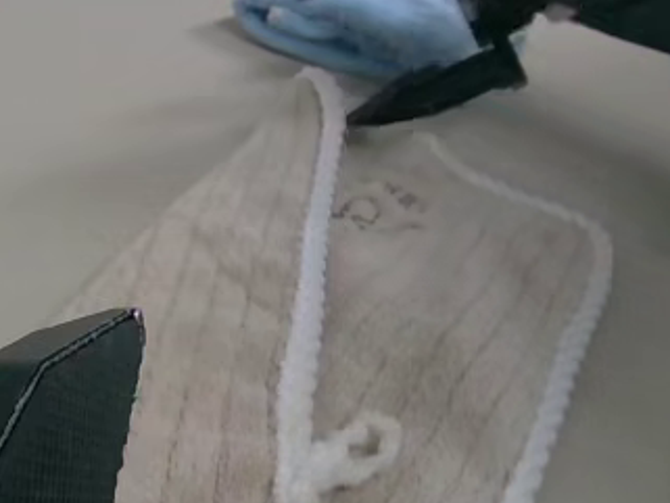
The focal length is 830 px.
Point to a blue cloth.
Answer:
[357, 1]

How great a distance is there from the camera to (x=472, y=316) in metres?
0.280

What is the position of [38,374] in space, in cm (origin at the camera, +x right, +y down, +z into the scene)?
(-2.7, 1.1, 7.5)

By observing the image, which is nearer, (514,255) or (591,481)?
(591,481)

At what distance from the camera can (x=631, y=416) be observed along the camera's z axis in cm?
25.2

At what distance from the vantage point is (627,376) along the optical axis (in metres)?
0.269

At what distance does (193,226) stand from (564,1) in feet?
0.597

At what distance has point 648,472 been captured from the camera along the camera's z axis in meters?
0.232

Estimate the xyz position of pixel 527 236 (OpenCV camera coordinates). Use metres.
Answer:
(0.080, -0.006, 0.338)

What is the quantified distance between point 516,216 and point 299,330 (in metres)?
0.140

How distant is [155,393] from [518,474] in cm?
10.1

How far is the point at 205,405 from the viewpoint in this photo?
222 millimetres

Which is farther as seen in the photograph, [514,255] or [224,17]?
[224,17]

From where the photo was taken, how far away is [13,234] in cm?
29.1

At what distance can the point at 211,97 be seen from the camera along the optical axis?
427mm

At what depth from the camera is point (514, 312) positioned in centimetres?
28.7

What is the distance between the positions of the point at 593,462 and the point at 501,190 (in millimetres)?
170

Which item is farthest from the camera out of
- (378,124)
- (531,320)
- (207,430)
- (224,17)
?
(224,17)
